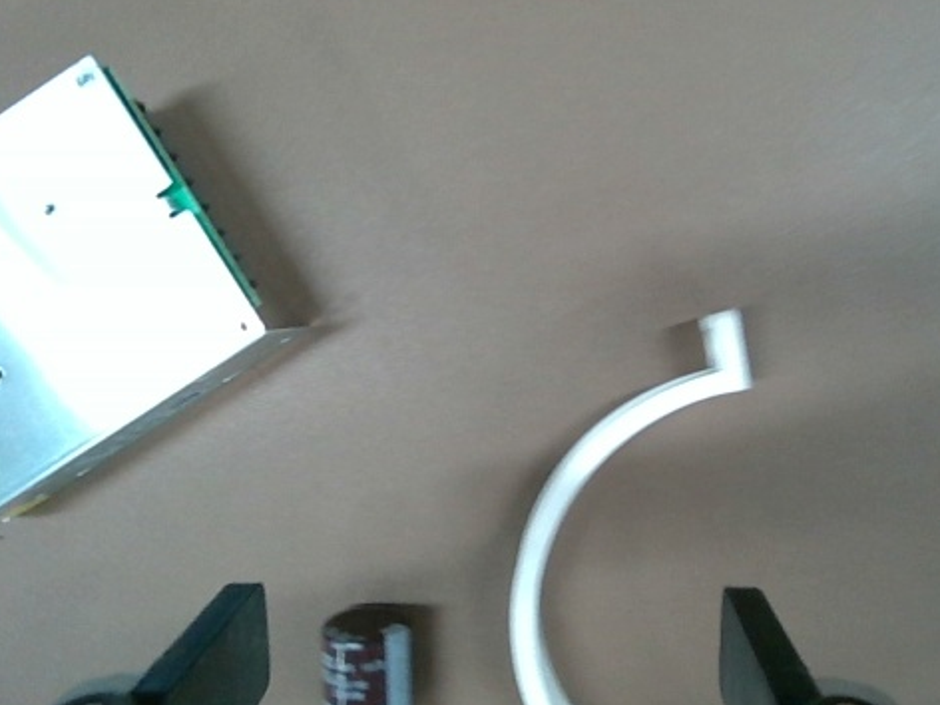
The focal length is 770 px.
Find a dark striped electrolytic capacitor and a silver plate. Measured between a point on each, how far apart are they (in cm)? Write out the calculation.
Dark striped electrolytic capacitor: at (369, 636), depth: about 24.8 cm
Silver plate: at (78, 303), depth: about 23.3 cm
Gap in the image plane: about 13.6 cm
Depth gap = 24.8 - 23.3 = 1.5 cm
Total distance = sqrt(gap in the image plane^2 + depth gap^2) = sqrt(13.6^2 + 1.5^2) = 13.7 cm
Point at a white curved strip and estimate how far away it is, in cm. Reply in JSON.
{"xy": [670, 397], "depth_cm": 24.1}
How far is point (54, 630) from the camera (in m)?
0.278
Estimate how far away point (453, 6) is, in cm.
26.2
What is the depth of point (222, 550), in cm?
27.5
